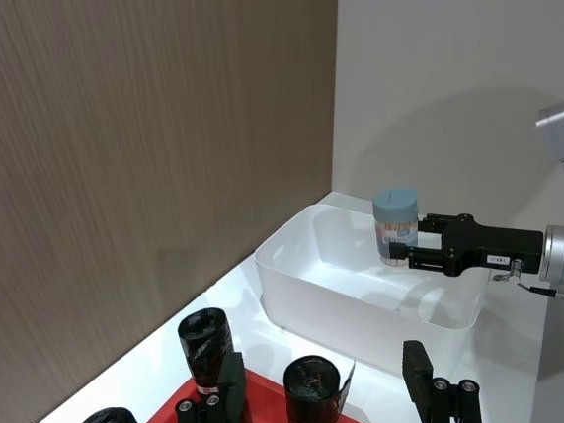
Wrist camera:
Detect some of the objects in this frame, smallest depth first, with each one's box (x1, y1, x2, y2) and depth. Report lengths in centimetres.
1. black cylindrical roll: [178, 307, 233, 395], 35.2 cm
2. white plastic bin: [255, 205, 489, 377], 67.0 cm

